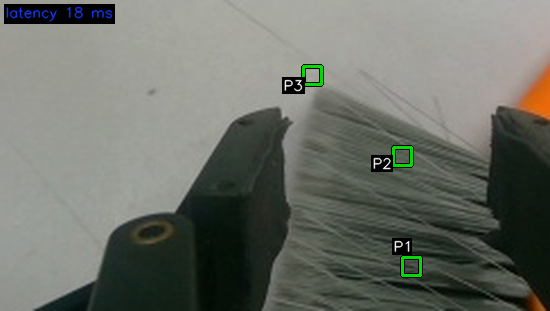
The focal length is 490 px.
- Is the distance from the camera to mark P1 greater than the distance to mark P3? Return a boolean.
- False
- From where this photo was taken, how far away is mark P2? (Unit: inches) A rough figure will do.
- About 6 inches.
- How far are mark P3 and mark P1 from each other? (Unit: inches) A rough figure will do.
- About 3 inches.
